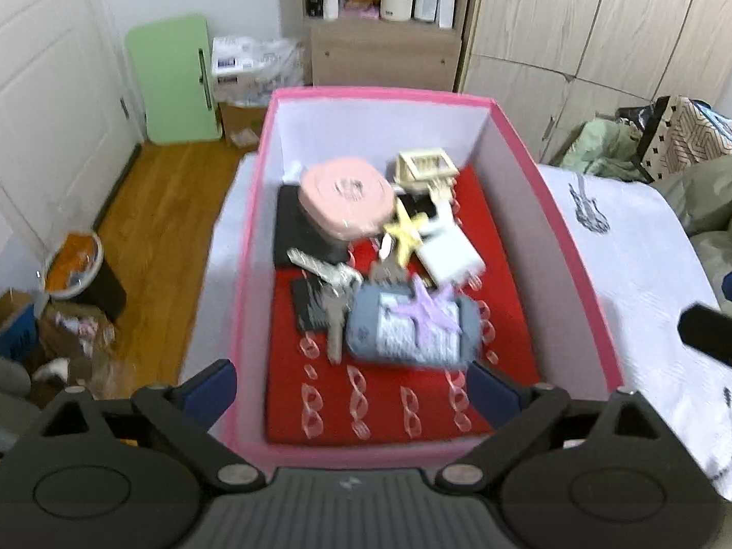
[INFO] width of the pink case at pixel (x=348, y=199): 0.080 m
[INFO] the pink box at pixel (x=311, y=126) camera distance: 0.341 m
[INFO] distance the pink box at pixel (x=311, y=126) to the pink case at pixel (x=348, y=199): 0.093 m
